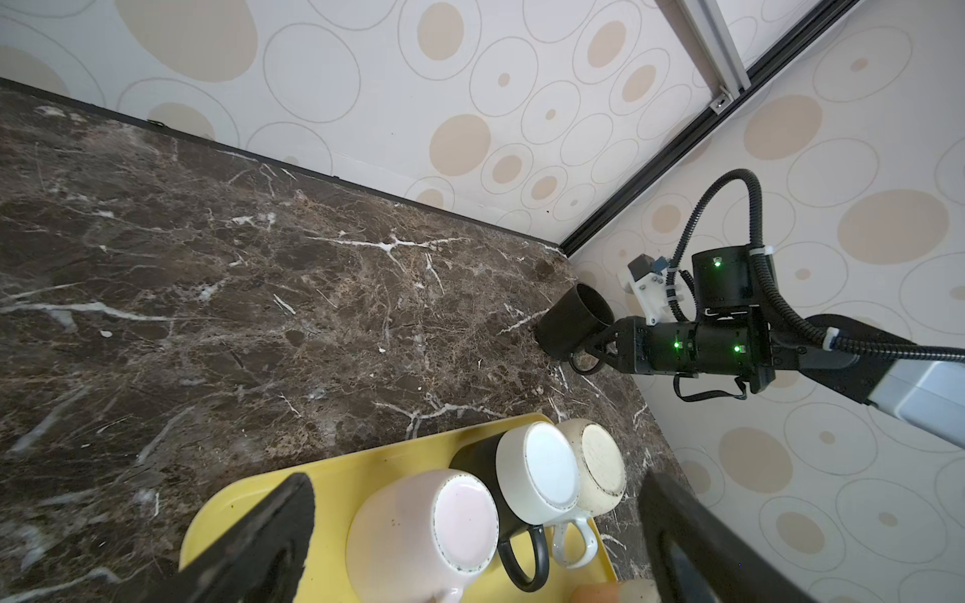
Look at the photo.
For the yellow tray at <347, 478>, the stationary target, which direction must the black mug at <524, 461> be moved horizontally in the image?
left
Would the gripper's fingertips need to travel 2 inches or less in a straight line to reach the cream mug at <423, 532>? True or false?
false
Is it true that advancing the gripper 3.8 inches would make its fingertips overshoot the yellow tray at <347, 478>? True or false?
false
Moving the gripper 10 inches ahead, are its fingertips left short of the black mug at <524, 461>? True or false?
false
